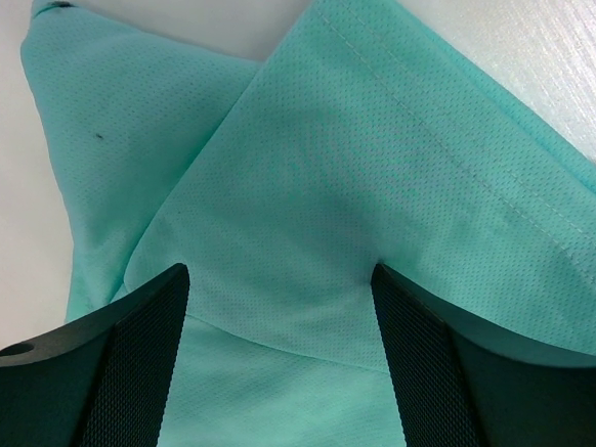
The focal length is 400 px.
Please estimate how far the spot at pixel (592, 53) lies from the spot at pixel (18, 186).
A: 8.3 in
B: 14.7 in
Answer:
A
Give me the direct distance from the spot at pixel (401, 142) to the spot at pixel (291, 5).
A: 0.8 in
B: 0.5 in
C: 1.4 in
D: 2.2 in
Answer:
D
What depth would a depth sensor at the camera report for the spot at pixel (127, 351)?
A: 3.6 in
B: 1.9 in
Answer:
A
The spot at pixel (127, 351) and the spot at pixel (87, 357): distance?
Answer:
0.7 in.
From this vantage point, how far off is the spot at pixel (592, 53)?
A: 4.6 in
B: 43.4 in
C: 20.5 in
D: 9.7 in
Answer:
A
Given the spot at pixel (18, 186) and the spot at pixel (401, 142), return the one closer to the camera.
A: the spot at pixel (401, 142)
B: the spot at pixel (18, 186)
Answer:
A
